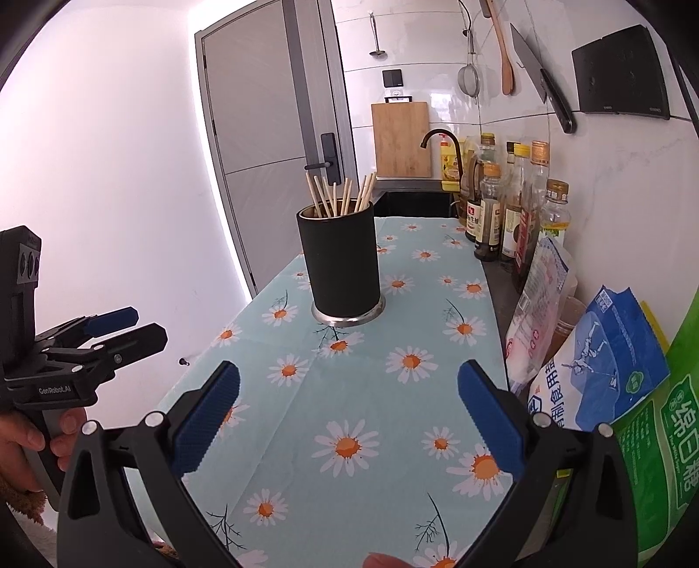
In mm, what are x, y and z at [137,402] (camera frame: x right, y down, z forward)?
(-1164, 624, 1054)

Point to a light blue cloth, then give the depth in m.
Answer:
(349, 393), 0.288 m

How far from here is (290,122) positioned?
46.72 inches

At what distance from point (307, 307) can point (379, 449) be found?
27.2 centimetres

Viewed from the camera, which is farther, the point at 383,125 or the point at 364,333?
the point at 383,125

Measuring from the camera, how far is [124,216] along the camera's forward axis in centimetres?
96.9

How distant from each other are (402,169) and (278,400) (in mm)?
1134

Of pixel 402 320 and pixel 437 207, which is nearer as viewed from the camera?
pixel 402 320

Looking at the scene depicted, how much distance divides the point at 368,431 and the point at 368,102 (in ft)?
4.144

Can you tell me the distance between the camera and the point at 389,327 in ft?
1.237

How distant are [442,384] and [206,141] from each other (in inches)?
71.13

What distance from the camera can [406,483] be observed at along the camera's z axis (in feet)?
0.620

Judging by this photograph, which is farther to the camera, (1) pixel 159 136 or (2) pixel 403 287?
(1) pixel 159 136

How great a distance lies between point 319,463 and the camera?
0.712 feet

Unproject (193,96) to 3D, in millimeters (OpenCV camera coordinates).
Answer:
(-976, -1228, 1163)

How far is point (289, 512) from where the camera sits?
0.566ft

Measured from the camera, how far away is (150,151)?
1.020 meters

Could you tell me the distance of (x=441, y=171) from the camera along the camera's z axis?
1093mm
